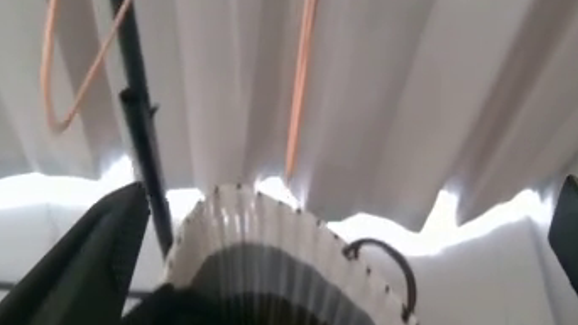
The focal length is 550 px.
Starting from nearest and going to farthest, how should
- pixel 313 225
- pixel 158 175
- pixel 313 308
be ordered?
pixel 158 175
pixel 313 225
pixel 313 308

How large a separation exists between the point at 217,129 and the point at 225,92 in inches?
4.42

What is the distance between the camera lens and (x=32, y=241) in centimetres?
127.0

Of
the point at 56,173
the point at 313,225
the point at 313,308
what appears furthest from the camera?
the point at 56,173

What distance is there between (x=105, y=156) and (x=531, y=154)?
1015mm

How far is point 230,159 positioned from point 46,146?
0.42 m

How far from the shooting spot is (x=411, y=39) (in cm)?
96.8

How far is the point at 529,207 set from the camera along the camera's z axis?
149.0 centimetres

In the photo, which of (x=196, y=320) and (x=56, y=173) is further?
(x=56, y=173)

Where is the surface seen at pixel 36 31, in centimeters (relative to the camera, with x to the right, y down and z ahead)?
(-45.0, -23.2, 101.0)

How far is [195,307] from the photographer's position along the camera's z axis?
0.73 meters

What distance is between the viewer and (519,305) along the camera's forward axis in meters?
1.32

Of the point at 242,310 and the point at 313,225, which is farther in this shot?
the point at 242,310

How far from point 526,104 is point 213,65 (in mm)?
640

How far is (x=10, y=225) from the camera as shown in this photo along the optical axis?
1.28 m

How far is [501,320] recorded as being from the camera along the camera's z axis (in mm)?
1290

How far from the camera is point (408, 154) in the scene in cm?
119.4

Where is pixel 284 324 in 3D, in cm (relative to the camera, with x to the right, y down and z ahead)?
(-0.8, 33.9, 112.5)

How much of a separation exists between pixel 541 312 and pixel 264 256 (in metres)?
0.78

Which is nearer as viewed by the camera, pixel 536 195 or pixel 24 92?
pixel 24 92

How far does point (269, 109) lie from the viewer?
3.647 ft

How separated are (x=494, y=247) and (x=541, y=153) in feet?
0.90

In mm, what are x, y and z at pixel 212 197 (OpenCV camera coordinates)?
(-124, 57, 896)
